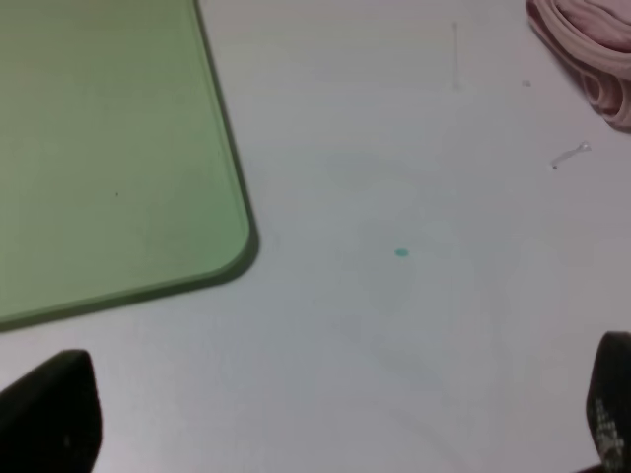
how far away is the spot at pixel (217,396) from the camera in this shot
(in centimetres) 35.0
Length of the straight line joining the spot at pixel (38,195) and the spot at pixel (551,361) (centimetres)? 35.5
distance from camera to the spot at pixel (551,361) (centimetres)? 36.9
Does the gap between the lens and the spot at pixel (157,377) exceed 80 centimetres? no
